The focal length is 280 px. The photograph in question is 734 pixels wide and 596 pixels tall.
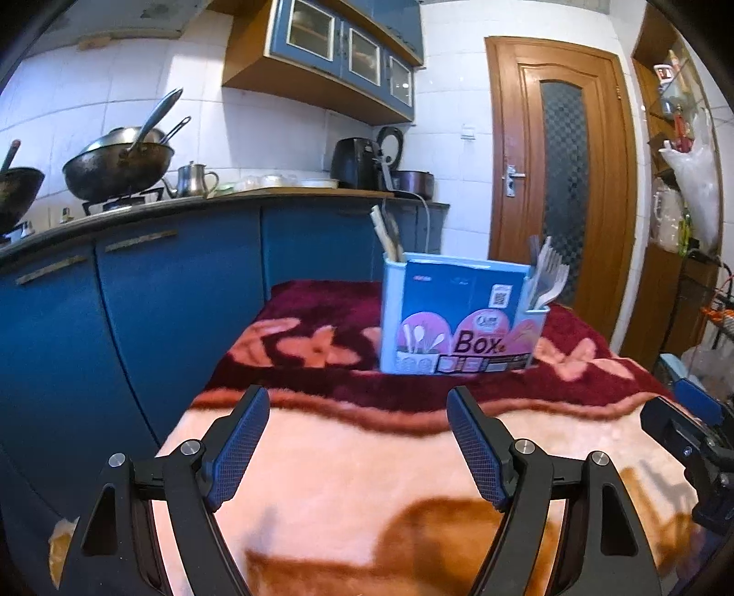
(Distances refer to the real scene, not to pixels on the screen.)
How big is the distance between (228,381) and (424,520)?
22.0 centimetres

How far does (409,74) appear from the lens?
1.241 metres

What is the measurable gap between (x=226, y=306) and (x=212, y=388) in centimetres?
37.0

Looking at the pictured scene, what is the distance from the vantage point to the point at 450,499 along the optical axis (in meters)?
0.146

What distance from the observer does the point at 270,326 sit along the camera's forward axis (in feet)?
1.242

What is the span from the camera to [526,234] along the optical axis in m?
1.282

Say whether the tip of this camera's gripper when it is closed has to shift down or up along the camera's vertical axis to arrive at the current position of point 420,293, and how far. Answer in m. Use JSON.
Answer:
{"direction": "up", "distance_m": 0.053}

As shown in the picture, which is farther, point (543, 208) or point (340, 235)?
point (543, 208)

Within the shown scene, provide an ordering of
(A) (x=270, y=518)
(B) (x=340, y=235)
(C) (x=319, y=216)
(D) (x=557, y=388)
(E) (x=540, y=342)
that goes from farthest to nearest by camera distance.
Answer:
(B) (x=340, y=235) → (C) (x=319, y=216) → (E) (x=540, y=342) → (D) (x=557, y=388) → (A) (x=270, y=518)

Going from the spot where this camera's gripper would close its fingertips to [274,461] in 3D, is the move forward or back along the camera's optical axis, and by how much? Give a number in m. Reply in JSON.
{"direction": "forward", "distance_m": 0.045}

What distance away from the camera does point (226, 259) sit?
21.61 inches

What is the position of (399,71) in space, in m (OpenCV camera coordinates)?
(0.222, -1.377, 1.161)

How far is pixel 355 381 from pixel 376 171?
115.4 cm

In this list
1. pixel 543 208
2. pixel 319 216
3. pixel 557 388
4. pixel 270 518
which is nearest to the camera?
pixel 270 518

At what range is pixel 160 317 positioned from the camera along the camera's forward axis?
446 mm

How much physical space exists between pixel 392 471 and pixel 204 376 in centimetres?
53.7

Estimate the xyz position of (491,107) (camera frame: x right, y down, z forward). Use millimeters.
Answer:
(727, -1153, 1141)

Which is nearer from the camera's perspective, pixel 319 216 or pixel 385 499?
pixel 385 499

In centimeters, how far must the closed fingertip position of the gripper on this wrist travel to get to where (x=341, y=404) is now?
11.6

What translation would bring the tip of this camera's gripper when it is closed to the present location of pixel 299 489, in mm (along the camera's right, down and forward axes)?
(-39, 80, 25)

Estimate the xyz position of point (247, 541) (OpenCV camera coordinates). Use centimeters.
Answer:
(-6.6, 13.2, 11.5)

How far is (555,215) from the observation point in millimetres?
1164

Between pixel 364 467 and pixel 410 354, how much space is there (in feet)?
0.428

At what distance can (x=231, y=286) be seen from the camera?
0.575 meters

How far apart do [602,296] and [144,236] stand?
1.839 meters

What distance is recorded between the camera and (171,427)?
1.630 feet

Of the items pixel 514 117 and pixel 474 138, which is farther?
pixel 474 138
